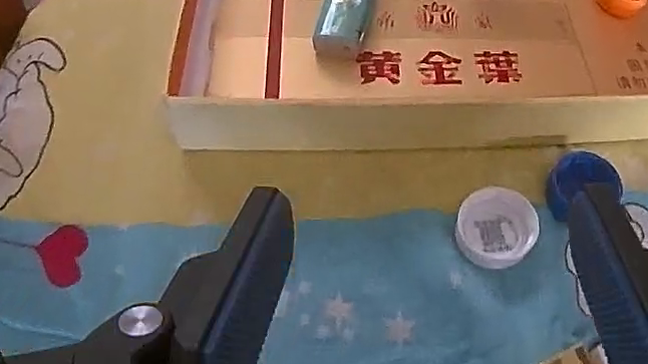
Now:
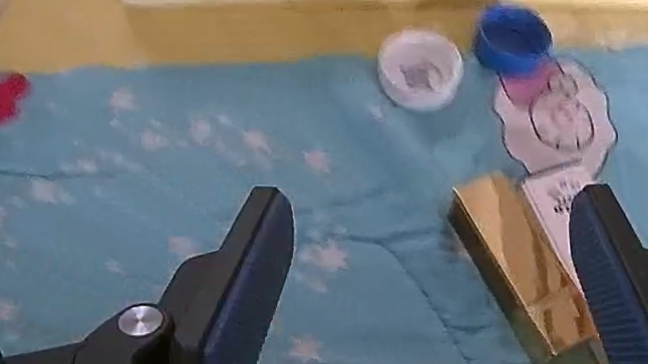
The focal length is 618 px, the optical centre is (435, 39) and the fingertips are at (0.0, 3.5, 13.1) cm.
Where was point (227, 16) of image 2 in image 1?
[292, 163]
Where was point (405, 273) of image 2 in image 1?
out of view
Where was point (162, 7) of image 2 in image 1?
[221, 151]
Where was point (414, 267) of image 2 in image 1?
out of view
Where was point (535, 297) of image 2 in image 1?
out of view
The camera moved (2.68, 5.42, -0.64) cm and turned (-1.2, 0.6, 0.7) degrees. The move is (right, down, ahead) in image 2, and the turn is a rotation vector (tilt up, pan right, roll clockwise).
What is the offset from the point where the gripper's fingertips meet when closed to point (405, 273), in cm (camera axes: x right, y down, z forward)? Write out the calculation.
Same point in image 1: out of view, so can't triangulate
Estimated depth ≈ 18.1 cm
Right of the camera ≈ -0.9 cm
Down from the camera ≈ 7.2 cm
Offset = (right, down, depth) - fingertips = (-0.9, 7.2, 18.1) - (0.0, 3.5, 13.1) = (-0.9, 3.7, 5.0) cm
Between the fingers? no
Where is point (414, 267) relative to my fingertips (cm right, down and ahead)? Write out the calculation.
Same point in image 1: out of view, so can't triangulate
Estimated depth ≈ 18.2 cm
Right of the camera ≈ -0.7 cm
Down from the camera ≈ 7.1 cm
Offset = (right, down, depth) - fingertips = (-0.7, 7.1, 18.2) - (0.0, 3.5, 13.1) = (-0.7, 3.6, 5.1) cm
Between the fingers? no
